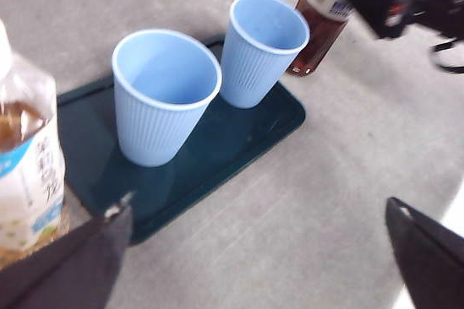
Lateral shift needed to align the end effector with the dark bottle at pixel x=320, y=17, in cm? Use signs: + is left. -7.0
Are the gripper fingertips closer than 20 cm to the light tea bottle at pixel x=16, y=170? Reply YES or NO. YES
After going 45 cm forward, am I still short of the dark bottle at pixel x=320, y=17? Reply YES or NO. NO
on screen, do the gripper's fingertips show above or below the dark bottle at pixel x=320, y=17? below
